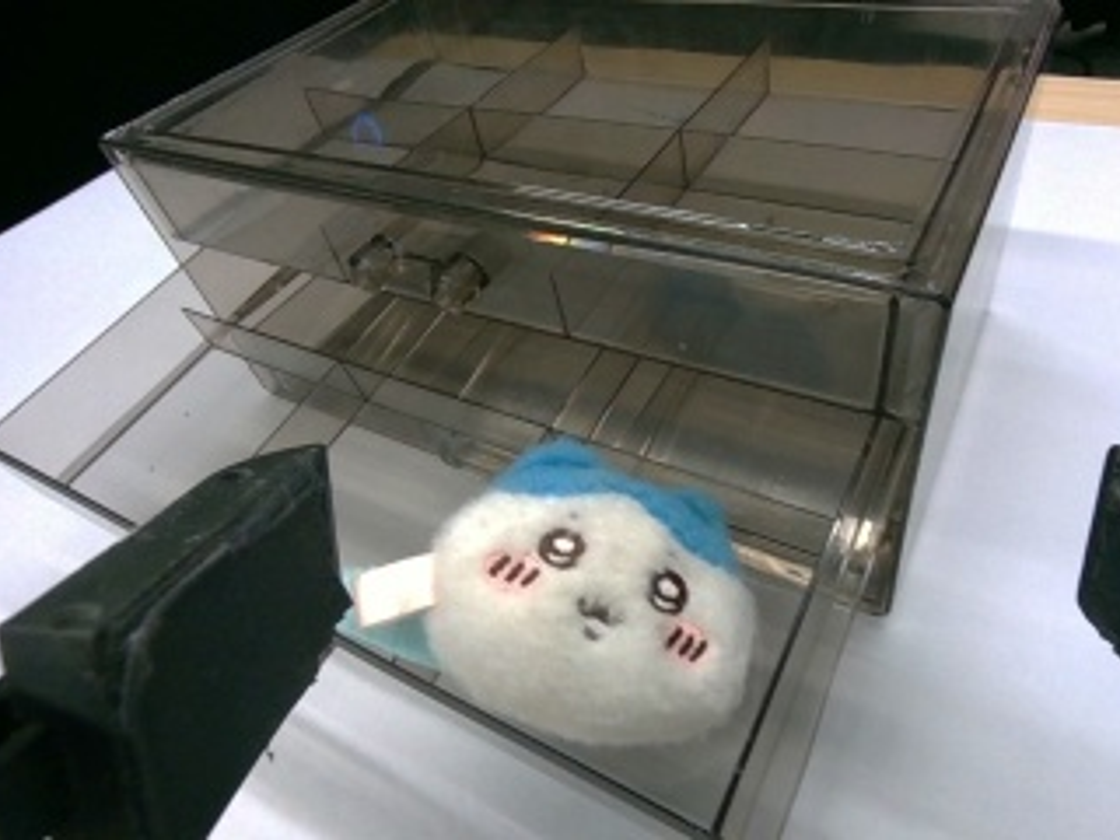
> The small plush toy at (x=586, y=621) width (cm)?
6.1 cm
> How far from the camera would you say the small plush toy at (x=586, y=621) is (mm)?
Somewhere near 132 mm.
